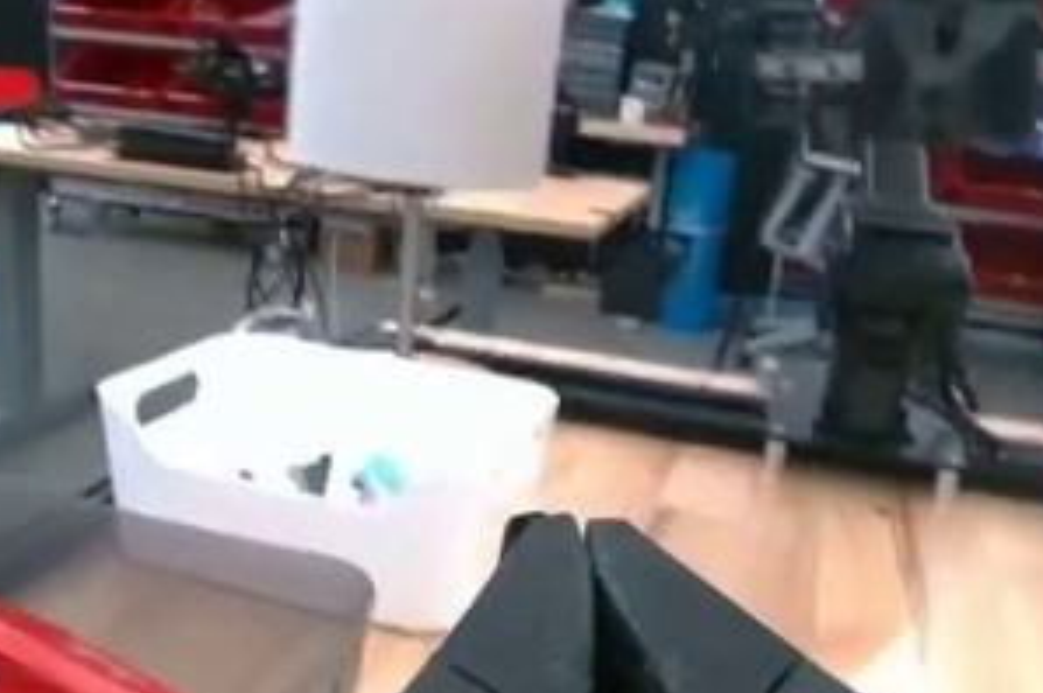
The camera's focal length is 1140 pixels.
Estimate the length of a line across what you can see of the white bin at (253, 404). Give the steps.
True size ≈ 18.7 cm
Edge pixels: (108, 433), (509, 513)
Size in the image = √((509 - 108)² + (513 - 433)²) = 409 px
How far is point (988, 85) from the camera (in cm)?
47.9
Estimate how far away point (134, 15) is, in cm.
499.4
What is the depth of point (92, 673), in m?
0.319
